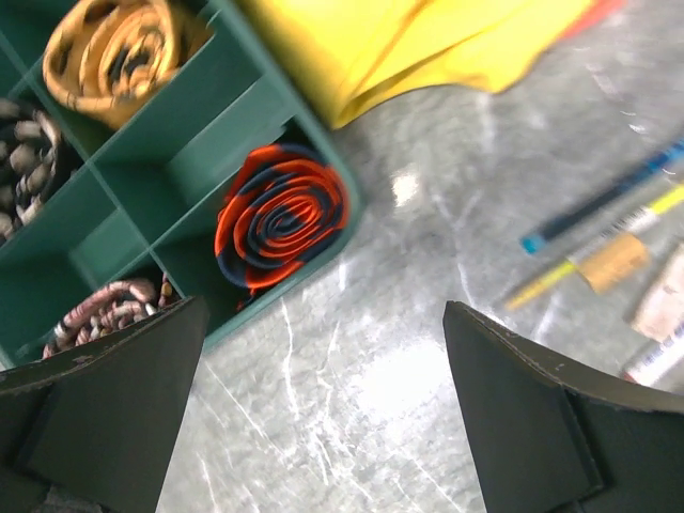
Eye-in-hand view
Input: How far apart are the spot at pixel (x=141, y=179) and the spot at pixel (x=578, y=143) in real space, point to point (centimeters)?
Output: 26.5 cm.
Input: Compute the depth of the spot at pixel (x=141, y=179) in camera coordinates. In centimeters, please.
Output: 26.5 cm.
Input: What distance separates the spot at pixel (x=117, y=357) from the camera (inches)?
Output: 3.6 in.
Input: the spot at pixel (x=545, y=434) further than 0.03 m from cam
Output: Yes.
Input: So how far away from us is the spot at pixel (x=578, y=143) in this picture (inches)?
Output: 9.3 in.
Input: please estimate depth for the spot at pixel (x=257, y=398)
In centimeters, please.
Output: 31.1 cm.
